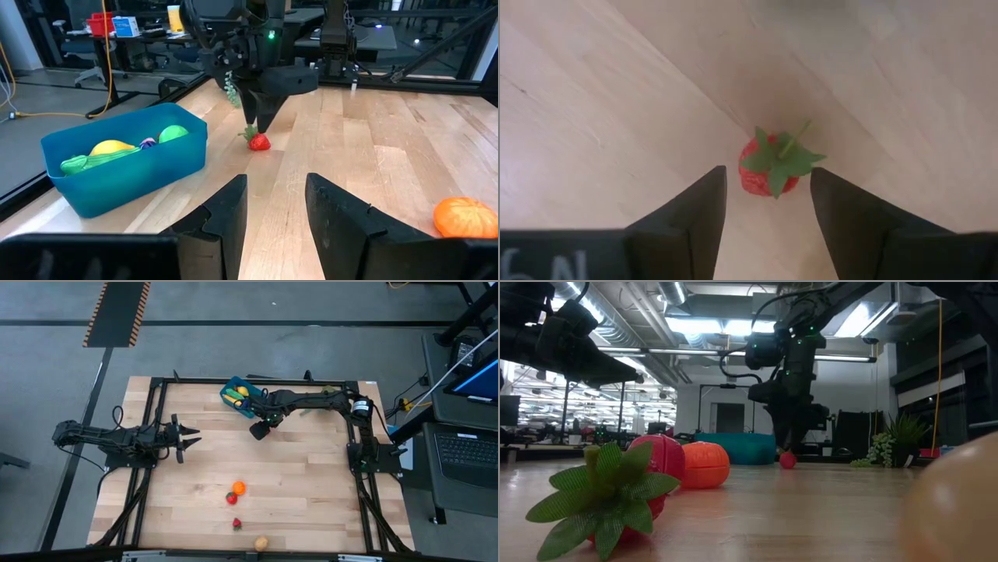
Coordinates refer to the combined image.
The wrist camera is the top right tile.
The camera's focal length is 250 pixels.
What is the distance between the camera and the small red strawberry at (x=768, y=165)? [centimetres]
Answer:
About 13.4 cm.
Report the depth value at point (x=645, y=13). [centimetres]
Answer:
About 13.5 cm.
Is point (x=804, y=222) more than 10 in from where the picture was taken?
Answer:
No.
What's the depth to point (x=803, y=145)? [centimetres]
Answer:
About 14.7 cm.
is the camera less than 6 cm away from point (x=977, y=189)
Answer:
No.
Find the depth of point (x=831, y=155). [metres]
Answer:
About 0.147 m.
